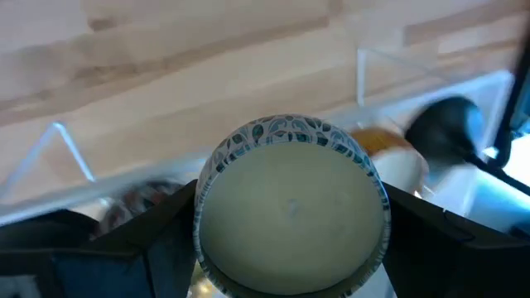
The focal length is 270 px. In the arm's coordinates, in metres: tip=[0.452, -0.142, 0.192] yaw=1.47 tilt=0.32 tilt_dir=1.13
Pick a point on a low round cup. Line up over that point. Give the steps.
Low round cup: at (291, 203)
Where the gripper would land: (290, 194)
Error right in the image: about -0.006 m
Error up in the image: about 0.007 m (measured parallel to the ground, though from here the point appears below the landing spot)
Image right, in the arm's axes = (cos(yaw), sin(yaw)) = (cos(1.47), sin(1.47)) = (0.101, 0.995)
Image up, in the arm's axes = (-sin(yaw), cos(yaw)) = (-0.995, 0.101)
Move = error right * image right + error up * image up = -0.006 * (0.101, 0.995) + 0.007 * (-0.995, 0.101) = (-0.008, -0.005) m
Target = tip + move = (0.452, -0.142) + (-0.008, -0.005) = (0.444, -0.147) m
Distance to move = sqrt((-0.008)^2 + (-0.005)^2) = 0.009 m
Lined up already (within 0.02 m)? 0.009 < 0.02, so yes
